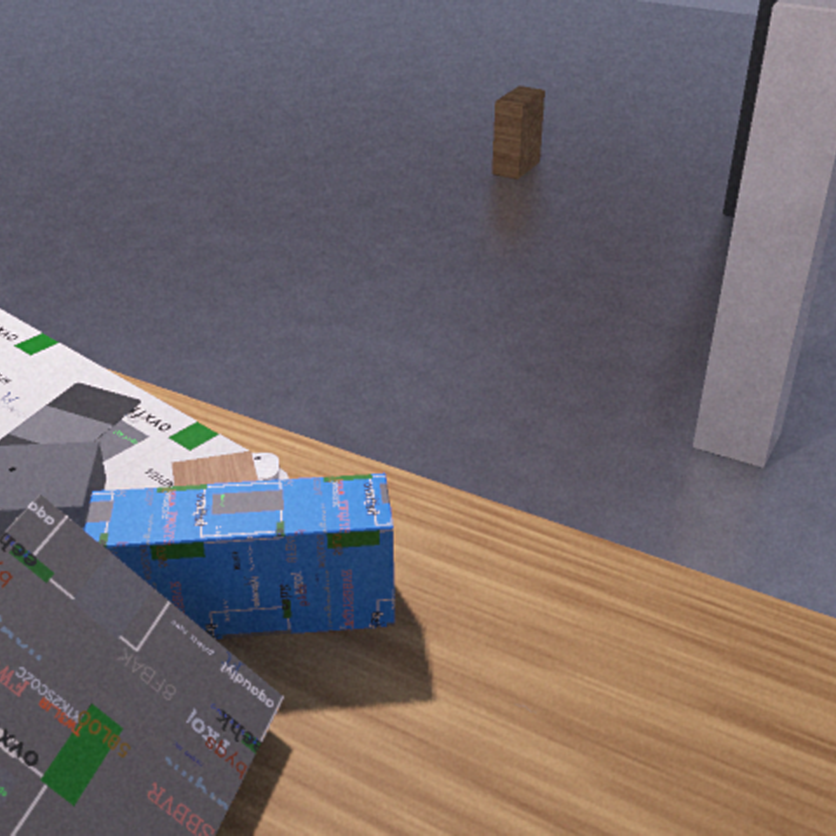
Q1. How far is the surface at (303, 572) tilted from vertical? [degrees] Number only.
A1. 0

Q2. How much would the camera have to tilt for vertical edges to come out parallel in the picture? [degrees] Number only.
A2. 34

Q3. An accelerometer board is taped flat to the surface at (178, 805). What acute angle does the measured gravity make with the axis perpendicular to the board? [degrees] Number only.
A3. 42

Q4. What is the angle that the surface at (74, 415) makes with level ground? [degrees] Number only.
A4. 0

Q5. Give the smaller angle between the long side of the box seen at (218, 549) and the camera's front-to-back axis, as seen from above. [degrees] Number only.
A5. 83

